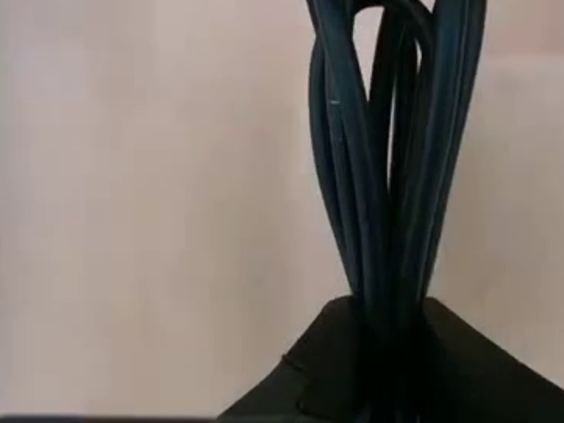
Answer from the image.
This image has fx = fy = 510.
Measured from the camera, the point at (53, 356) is nineteen centimetres away.
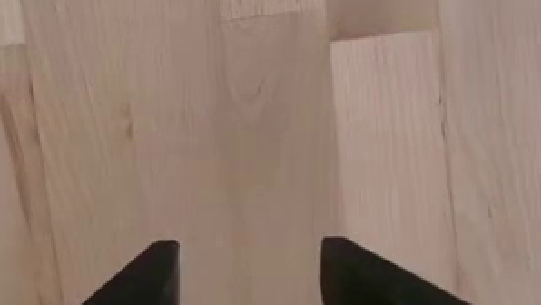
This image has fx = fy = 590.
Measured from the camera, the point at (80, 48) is twenty-seven centimetres away.
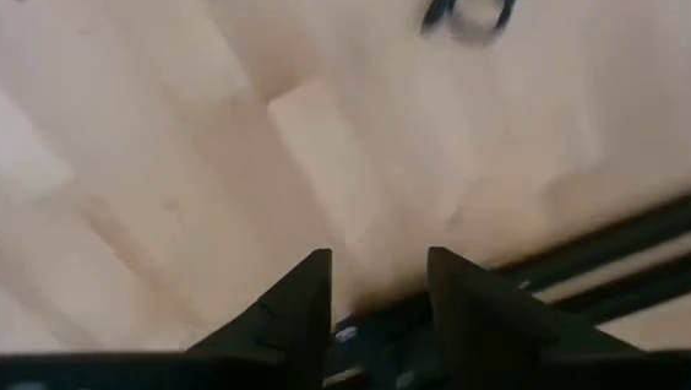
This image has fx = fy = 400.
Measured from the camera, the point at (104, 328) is thirty-two centimetres away.
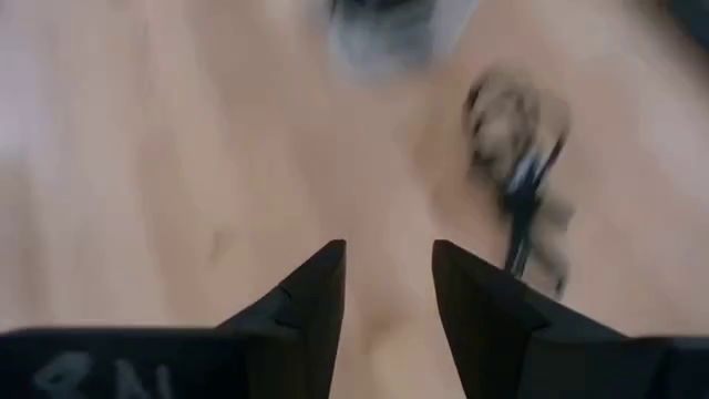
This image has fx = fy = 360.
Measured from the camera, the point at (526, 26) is thirty-four centimetres away.
